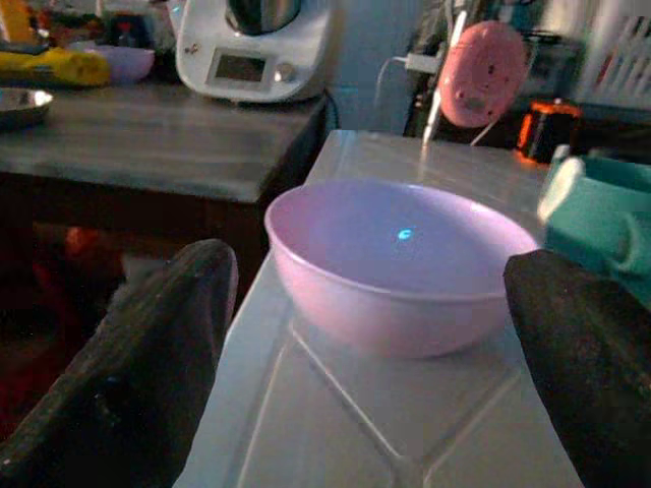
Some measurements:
Query: whether the point at (289, 376) is farther from the viewer than the point at (98, 176)
(Y/N)
Result: N.
Query: So how far is the point at (98, 176) from the point at (404, 228)? Give it in centimetres. A rough figure will do. Tell me briefly.
Result: Estimated: 34 cm.
Query: What depth does the camera see the point at (404, 228) at? Give it in centimetres. A rough figure will do. Tell me briefly.
Result: Somewhere near 27 cm.
Query: Of the point at (96, 149) and the point at (54, 32), which has the smaller depth? Tell me briefly.
Result: Pretty sure it's the point at (96, 149).
